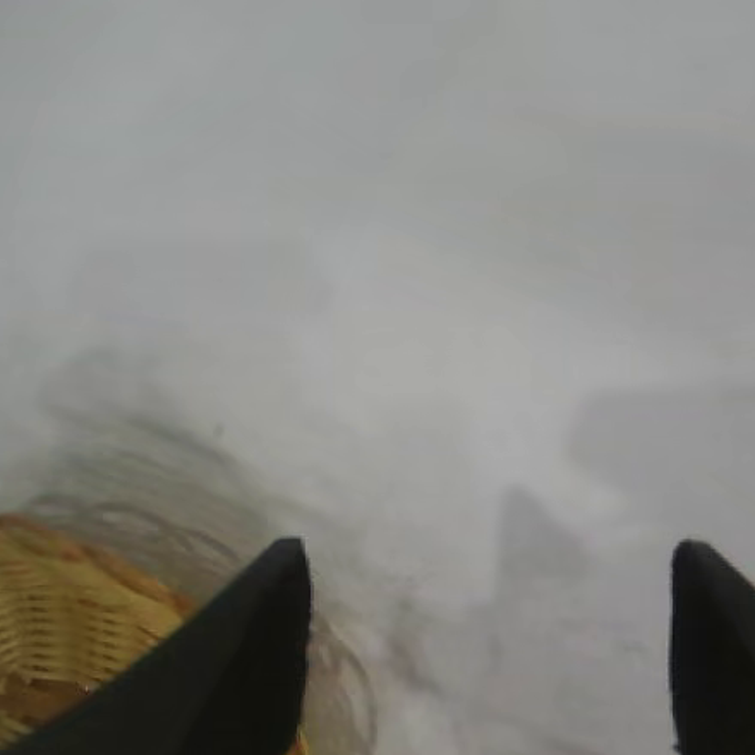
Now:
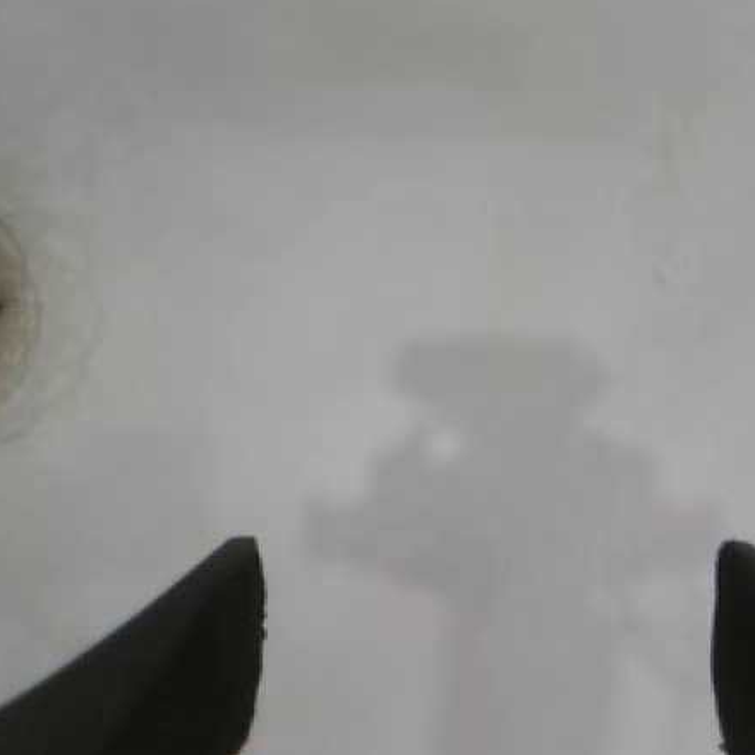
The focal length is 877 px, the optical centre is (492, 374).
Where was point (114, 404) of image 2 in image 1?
out of view
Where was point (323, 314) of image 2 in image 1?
out of view
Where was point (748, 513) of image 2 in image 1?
out of view
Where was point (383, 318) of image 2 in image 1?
out of view
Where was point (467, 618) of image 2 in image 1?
out of view
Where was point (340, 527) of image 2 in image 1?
out of view
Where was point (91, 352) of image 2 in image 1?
out of view
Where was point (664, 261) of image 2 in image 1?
out of view
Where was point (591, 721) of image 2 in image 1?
out of view
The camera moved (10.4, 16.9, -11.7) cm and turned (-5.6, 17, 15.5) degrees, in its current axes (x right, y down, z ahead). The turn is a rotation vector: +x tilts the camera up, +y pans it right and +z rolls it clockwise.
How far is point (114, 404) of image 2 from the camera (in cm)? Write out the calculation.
Match in image 1: out of view, so can't triangulate
Depth ≈ 37.7 cm
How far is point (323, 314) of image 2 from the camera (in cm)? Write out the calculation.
Match in image 1: out of view, so can't triangulate
Depth ≈ 38.0 cm
